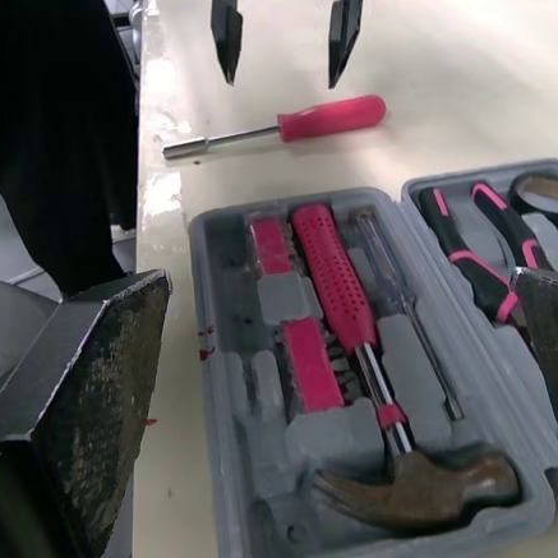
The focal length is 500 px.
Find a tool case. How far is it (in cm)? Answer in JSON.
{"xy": [270, 443], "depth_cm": 20.3}
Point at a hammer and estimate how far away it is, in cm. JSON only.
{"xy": [428, 497], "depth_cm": 18.2}
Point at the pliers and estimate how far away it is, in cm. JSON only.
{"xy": [493, 294], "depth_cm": 24.7}
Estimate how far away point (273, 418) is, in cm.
20.9
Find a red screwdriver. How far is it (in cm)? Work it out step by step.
Location: (363, 111)
Opposite edges: (164, 151), (386, 107)
Apparent size = √((386 - 164)² + (151 - 107)²) = 226 px
Physical size ≈ 17.4 cm
Depth = focal length · physical size / apparent size = 500 · 17.4 / 226 = 38.5 cm
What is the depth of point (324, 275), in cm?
25.9
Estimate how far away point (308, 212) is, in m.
0.294
